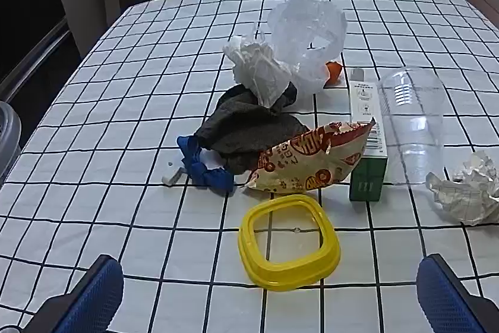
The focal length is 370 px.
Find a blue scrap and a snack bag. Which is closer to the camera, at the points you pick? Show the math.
Blue scrap: at (203, 171), depth ≈ 30.8 cm
Snack bag: at (313, 163), depth ≈ 26.0 cm
Compare the depths: 26.0 < 30.8
Closer to the camera: snack bag
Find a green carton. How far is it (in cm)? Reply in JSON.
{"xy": [373, 141], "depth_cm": 26.3}
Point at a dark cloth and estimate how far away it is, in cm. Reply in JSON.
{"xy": [248, 129], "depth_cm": 32.9}
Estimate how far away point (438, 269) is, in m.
0.096
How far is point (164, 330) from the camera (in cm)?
22.4
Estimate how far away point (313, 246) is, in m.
0.264
